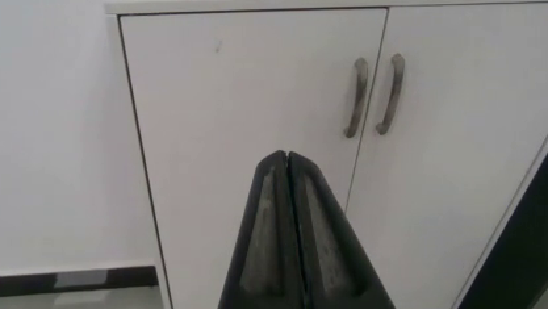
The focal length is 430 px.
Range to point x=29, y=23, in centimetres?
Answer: ~60.6 centimetres
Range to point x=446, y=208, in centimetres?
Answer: ~62.3 centimetres
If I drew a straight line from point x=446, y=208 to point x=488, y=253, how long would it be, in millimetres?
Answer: ~145 millimetres
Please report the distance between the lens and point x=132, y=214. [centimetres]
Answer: ~85.2 centimetres
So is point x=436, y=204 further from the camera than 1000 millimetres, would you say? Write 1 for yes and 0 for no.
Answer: 0
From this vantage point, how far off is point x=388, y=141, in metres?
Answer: ~0.522 metres
